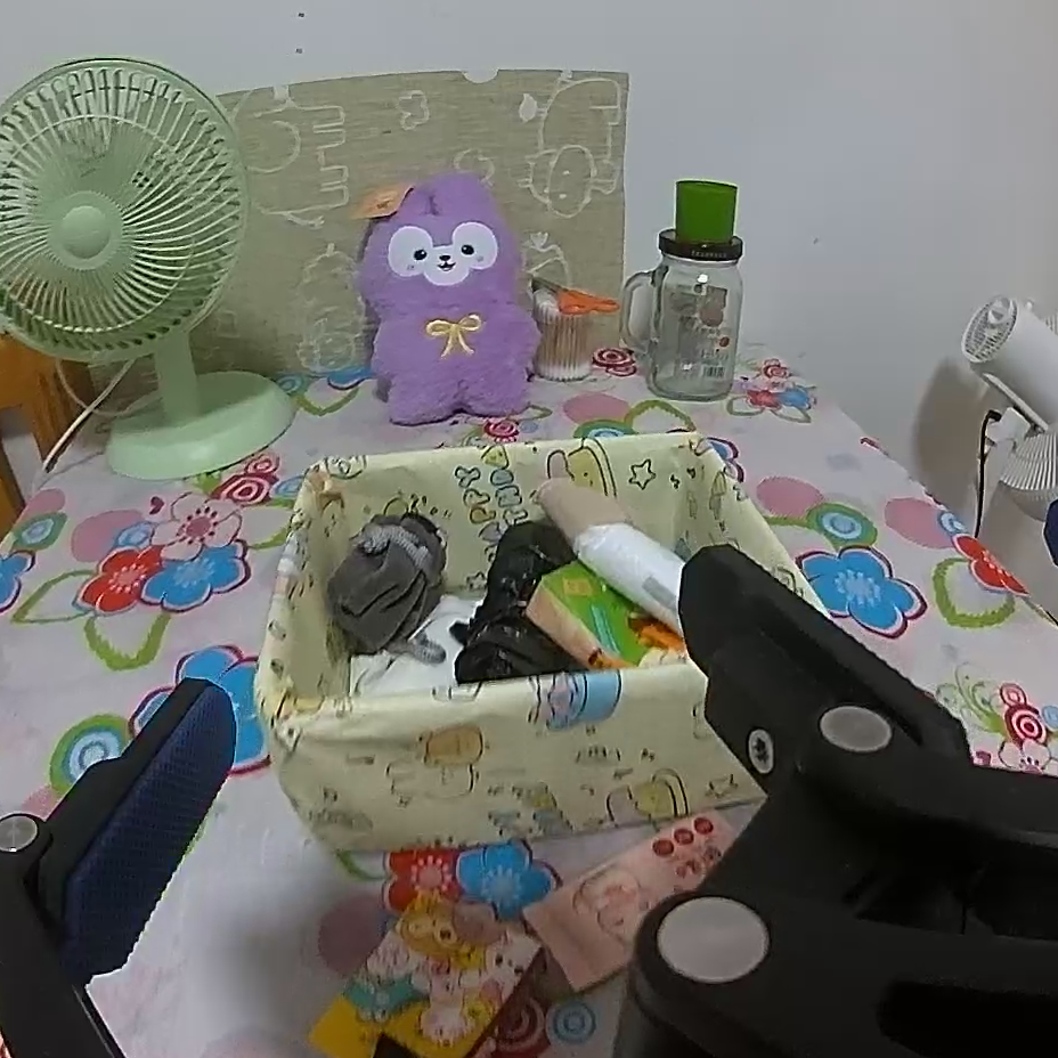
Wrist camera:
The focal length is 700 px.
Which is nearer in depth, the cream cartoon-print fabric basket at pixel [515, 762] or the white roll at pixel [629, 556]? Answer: the cream cartoon-print fabric basket
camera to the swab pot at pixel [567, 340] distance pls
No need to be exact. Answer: 619 mm
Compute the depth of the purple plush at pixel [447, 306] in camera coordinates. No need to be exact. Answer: 544 mm
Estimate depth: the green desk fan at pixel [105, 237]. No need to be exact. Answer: 364 mm
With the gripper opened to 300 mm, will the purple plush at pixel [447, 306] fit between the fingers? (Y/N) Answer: Y
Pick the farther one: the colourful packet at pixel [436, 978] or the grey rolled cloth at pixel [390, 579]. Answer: the grey rolled cloth
